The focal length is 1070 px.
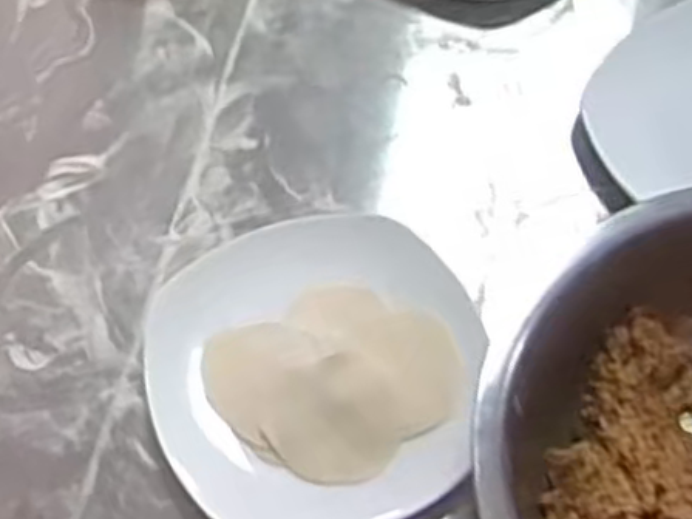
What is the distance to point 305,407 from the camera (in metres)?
0.56

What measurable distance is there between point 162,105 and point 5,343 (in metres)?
0.18

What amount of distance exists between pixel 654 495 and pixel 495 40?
328 millimetres

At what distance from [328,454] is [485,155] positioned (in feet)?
0.72

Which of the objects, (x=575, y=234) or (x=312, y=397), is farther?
(x=575, y=234)

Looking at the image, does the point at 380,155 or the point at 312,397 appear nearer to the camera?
the point at 312,397

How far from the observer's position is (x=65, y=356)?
1.970 ft

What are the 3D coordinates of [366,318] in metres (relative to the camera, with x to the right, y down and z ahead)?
(0.011, 0.034, 0.595)

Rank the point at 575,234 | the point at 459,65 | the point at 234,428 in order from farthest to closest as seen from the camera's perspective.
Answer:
the point at 459,65 > the point at 575,234 > the point at 234,428

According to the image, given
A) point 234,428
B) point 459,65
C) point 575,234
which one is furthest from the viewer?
point 459,65

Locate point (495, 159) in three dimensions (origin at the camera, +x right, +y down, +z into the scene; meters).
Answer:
(0.090, -0.060, 0.664)

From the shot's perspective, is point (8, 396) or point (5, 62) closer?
point (8, 396)

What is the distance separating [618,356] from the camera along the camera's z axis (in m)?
0.56

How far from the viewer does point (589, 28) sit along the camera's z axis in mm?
709

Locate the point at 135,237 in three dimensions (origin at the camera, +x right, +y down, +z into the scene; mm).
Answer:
(-127, -13, 637)

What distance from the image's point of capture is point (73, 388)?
590 mm

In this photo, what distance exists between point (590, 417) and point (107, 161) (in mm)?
328

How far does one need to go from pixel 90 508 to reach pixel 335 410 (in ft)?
0.47

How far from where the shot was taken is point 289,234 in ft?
2.10

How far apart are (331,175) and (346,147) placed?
2.2cm

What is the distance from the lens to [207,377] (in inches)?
22.38

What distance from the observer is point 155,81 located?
2.267 ft

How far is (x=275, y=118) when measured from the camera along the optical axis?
26.75 inches
